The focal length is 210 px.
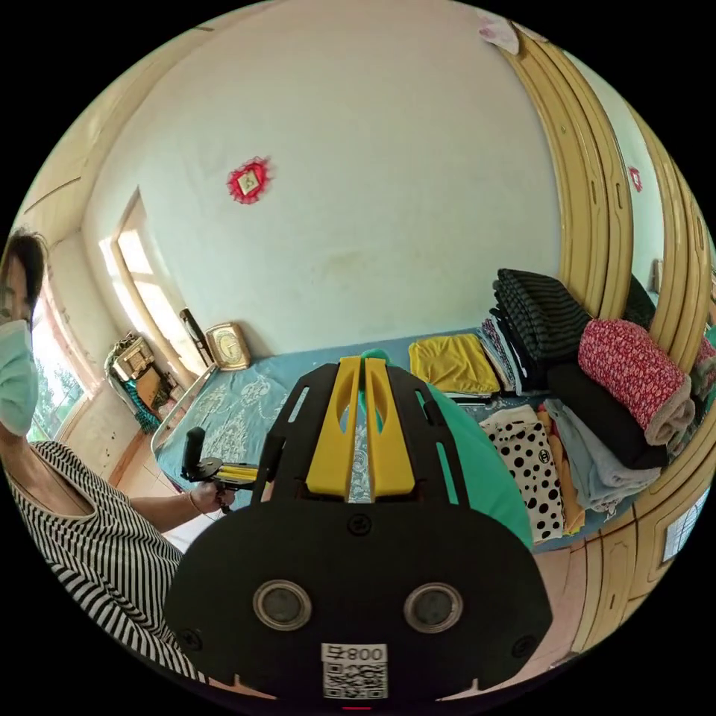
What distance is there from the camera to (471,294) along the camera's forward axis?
1241 mm

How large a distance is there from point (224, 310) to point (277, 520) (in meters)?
2.08

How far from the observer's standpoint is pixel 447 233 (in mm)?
1038

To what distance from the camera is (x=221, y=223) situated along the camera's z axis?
113.5 centimetres

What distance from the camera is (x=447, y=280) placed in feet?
3.99

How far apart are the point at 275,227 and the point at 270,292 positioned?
49.4 centimetres

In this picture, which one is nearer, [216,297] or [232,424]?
[232,424]

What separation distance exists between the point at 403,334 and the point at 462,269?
1.996ft

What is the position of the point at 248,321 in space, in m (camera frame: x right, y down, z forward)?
(-0.989, -0.377, 1.668)

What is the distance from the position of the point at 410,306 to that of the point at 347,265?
503 mm

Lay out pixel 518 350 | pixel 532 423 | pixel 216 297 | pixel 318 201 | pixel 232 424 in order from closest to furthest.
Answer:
pixel 532 423 < pixel 518 350 < pixel 318 201 < pixel 232 424 < pixel 216 297

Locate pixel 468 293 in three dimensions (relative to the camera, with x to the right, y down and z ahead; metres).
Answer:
(0.707, -0.465, 1.238)

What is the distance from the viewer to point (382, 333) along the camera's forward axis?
153.3cm

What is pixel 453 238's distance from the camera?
1048mm

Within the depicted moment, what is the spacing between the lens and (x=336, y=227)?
111.5cm

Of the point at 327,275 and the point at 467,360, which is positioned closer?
the point at 467,360

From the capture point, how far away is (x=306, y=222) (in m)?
1.11

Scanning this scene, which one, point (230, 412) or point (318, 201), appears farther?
point (230, 412)

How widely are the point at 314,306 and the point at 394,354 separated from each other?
0.68m

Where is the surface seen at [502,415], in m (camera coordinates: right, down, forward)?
(0.584, 0.211, 0.744)

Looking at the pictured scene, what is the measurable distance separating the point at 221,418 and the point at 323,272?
1.30 m

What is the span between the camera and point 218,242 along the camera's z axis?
4.054 feet

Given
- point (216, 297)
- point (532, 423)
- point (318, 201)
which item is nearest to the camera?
point (532, 423)
